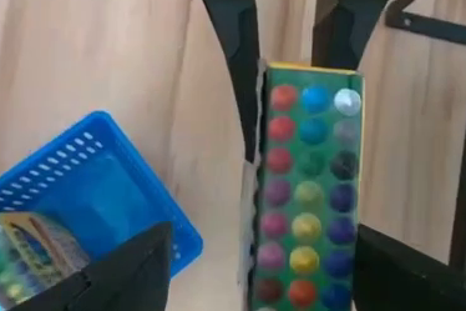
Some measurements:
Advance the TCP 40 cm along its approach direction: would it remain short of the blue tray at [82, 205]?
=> No
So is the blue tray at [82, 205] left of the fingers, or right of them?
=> Left
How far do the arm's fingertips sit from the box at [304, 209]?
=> 1.8 cm
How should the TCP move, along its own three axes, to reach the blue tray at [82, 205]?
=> Left 12.0 cm, down 7.8 cm, forward 18.0 cm
